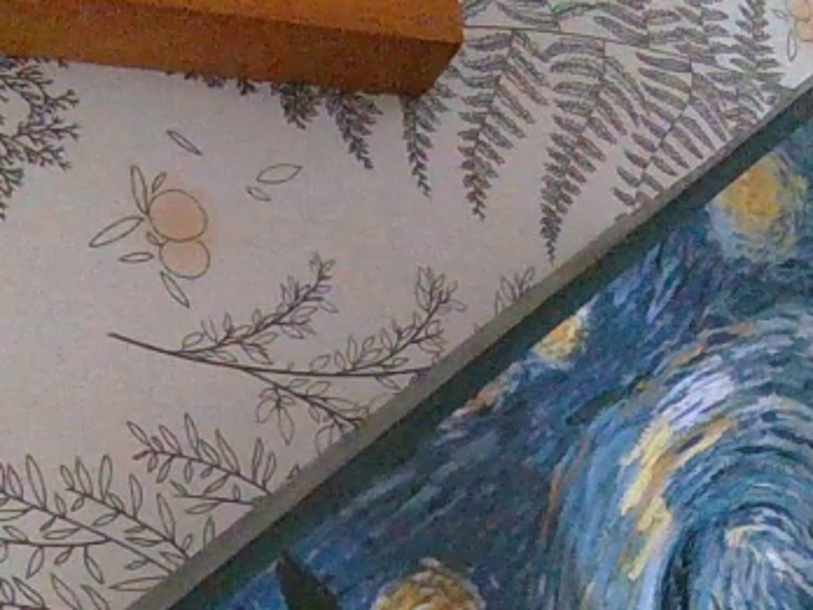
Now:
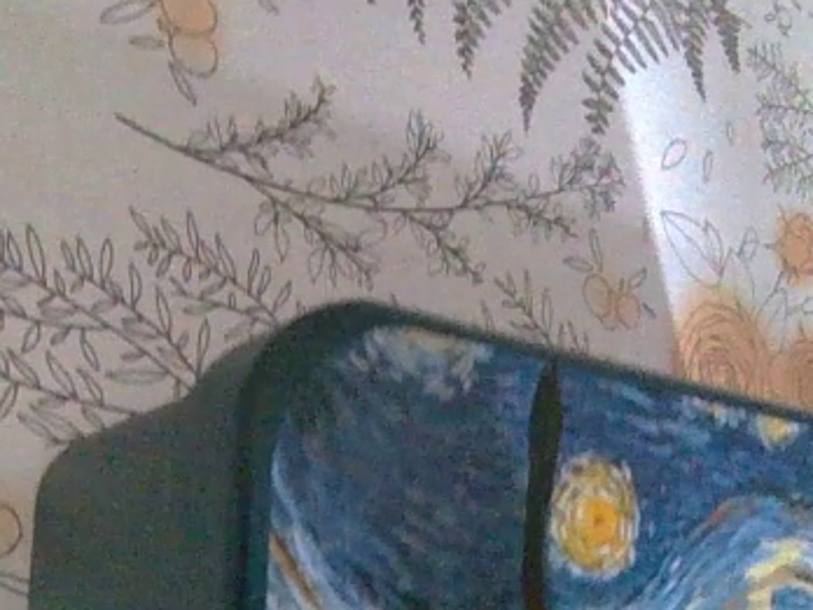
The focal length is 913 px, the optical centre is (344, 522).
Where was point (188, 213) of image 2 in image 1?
[185, 415]
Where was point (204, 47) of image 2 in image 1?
[195, 250]
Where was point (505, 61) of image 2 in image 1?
[522, 195]
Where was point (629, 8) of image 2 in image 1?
[663, 110]
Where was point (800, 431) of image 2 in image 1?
moved
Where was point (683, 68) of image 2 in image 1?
hidden
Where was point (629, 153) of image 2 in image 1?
hidden
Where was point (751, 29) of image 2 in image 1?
out of view
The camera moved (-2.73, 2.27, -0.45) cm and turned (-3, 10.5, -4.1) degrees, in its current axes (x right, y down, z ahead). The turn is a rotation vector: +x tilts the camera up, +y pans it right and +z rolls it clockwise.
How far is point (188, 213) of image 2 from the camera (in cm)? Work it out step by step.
Match in image 1: (185, 415)
Lens distortion: small
With the camera's turn undone = (185, 415) rotated by (3, -10.5, 4.1) degrees = (13, 341)
Shift in x = 13 - 188 = -175 px
Pixels from centre = 13 - 344 = -331 px
Depth = (focal length * move right - pixels from centre * move ahead) / shift = (913 * (-2.73) - (-331) * (-0.45)) / (-175) = (-2492.49 - 148.95) / (-175) = -2641.44 / (-175) = 15.1 cm
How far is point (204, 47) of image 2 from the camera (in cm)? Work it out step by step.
Match in image 1: (195, 250)
Lens distortion: small
With the camera's turn undone = (195, 250) rotated by (3, -10.5, 4.1) degrees = (35, 166)
Shift in x = 35 - 204 = -169 px
Pixels from centre = 35 - 344 = -309 px
Depth = (focal length * move right - pixels from centre * move ahead) / shift = (913 * (-2.73) - (-309) * (-0.45)) / (-169) = (-2492.49 - 139.05) / (-169) = -2631.54 / (-169) = 15.6 cm
